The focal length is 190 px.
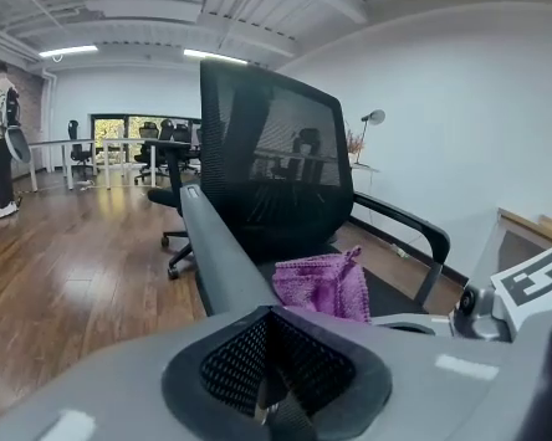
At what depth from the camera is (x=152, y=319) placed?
685mm

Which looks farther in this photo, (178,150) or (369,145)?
(369,145)

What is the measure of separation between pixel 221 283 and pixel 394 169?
226.9cm

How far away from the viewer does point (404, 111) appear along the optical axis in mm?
1644

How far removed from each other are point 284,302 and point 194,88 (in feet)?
17.123

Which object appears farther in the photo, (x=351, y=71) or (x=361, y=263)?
(x=351, y=71)

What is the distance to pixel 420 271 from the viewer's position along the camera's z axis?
58.07 inches

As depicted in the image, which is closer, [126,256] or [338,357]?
[338,357]

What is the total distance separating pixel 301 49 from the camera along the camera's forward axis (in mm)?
2742

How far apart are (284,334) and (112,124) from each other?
5551 mm

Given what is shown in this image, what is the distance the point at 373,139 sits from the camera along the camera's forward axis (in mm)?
2036

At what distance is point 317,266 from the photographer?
0.457 feet

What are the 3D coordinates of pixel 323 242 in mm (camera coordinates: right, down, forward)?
(169, 79, 654)

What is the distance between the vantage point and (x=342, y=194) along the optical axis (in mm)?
579

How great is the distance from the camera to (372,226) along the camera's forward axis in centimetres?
215.7

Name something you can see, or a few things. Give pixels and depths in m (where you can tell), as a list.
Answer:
- mesh backrest (279, 159)
- cloth (323, 285): 0.132 m

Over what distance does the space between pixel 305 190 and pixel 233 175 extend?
0.219 meters

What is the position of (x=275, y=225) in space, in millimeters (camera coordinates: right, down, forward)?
(-2, 13, 497)
